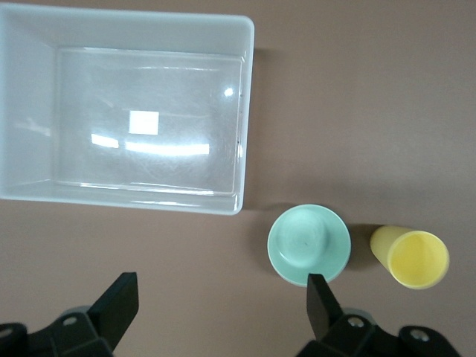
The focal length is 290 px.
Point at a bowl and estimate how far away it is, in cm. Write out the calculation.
Position in the image: (308, 245)
Opposite edges: (268, 252), (349, 237)
Apparent span = √((349 - 268)² + (252 - 237)²) = 82 px
Actual span ≈ 12.0 cm
Depth = focal length · actual span / apparent span = 290 · 12.0 / 82 = 42.4 cm
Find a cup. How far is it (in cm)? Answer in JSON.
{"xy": [413, 257], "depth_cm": 41.6}
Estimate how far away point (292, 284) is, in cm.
46.6
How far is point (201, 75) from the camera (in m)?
0.445
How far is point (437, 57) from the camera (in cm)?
43.8
